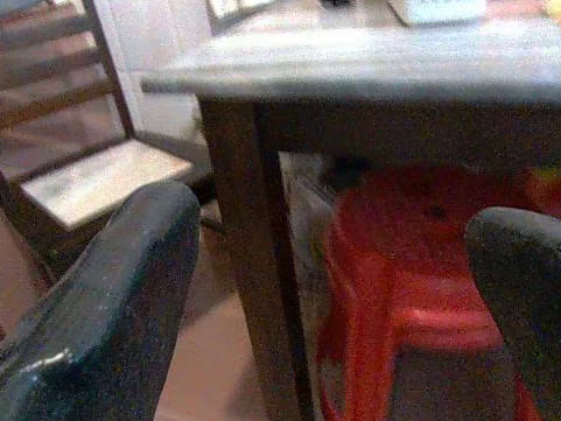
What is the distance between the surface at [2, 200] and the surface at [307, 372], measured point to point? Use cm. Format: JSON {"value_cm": 67.2}
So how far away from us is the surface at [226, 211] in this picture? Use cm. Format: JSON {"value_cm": 58.2}
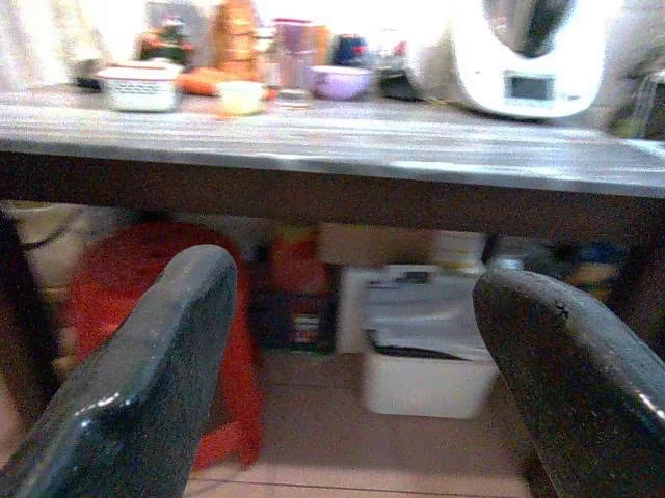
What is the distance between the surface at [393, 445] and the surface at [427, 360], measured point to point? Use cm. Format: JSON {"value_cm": 22.3}
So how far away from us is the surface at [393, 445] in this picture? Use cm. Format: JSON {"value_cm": 97.2}
